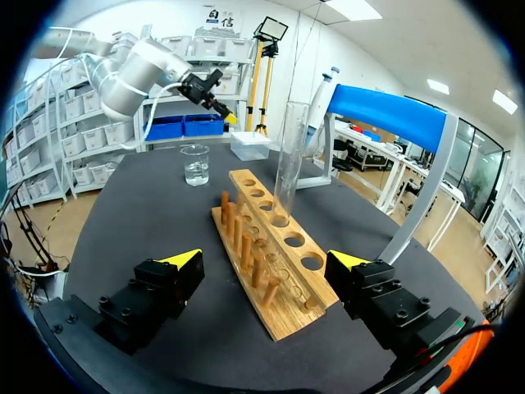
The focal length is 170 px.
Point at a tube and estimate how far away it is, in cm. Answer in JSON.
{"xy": [294, 133], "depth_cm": 14.1}
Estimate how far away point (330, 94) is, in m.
0.289
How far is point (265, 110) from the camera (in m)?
1.894
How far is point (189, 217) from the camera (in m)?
0.295
